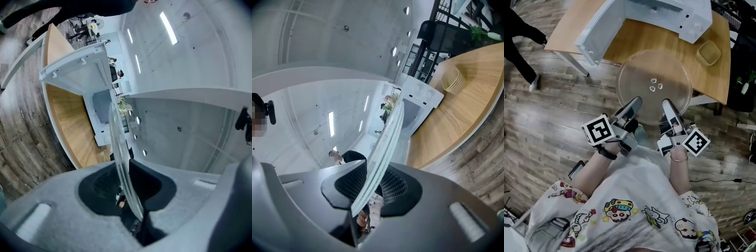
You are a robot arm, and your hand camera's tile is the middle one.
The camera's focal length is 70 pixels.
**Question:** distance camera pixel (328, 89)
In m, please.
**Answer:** 2.334 m

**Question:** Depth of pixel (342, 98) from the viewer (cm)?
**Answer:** 325.1 cm

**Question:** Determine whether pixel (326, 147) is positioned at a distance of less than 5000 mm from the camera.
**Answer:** Yes

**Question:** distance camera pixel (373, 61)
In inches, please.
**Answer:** 110.1 in

